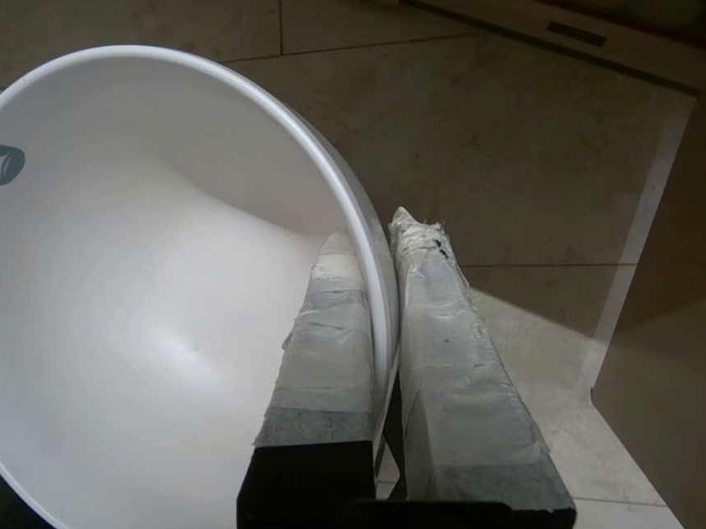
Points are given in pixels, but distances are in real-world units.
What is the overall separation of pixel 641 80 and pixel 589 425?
1.594 feet

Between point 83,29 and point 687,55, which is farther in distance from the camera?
point 83,29

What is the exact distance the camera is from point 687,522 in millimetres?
392

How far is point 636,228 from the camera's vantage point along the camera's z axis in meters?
0.73

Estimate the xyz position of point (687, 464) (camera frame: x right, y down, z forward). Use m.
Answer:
(0.263, 0.158, 0.418)

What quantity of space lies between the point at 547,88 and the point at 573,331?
1.139 ft

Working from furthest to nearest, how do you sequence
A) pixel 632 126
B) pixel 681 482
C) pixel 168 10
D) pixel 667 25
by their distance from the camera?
pixel 168 10 → pixel 632 126 → pixel 667 25 → pixel 681 482

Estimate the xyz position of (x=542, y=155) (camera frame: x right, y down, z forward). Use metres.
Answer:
(0.270, -0.155, 0.757)

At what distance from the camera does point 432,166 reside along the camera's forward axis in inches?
31.16

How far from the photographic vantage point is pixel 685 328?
1.626 feet

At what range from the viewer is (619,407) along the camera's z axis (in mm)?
597

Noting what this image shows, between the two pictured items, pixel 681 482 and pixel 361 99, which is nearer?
pixel 681 482

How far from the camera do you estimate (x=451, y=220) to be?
2.553ft

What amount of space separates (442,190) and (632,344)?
0.33m

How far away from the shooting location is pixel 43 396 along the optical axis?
0.14 meters

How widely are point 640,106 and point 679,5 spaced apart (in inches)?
6.69

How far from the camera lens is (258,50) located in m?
0.84
